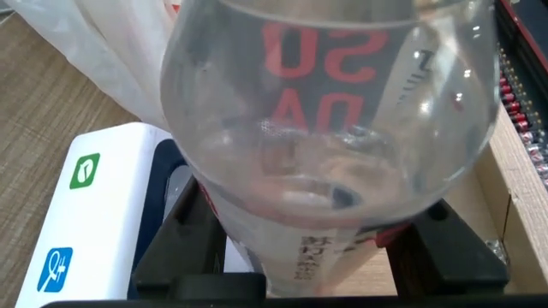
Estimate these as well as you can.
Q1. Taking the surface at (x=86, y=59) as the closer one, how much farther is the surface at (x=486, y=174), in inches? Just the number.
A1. 5.3

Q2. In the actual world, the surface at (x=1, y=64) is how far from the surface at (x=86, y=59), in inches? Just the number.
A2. 1.8

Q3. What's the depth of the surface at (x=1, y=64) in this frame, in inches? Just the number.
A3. 5.7

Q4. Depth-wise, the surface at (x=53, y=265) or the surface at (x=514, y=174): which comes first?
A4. surface at (x=53, y=265)

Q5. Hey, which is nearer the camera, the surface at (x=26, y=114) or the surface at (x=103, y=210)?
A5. surface at (x=103, y=210)

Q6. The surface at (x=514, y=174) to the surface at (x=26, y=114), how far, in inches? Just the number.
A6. 14.6

